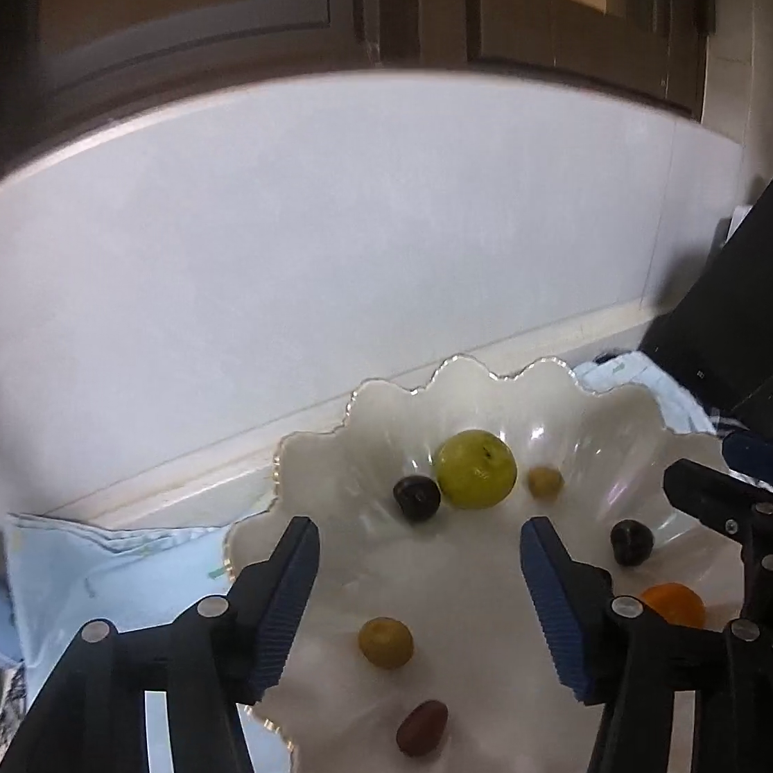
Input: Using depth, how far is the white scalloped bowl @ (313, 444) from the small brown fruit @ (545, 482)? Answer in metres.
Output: 0.146
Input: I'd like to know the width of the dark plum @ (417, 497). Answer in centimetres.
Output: 2.6
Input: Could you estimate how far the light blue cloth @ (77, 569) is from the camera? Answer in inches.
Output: 7.9
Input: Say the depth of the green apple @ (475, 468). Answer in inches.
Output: 9.4
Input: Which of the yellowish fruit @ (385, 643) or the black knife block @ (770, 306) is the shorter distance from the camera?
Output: yellowish fruit
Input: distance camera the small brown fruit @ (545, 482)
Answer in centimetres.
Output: 26.3
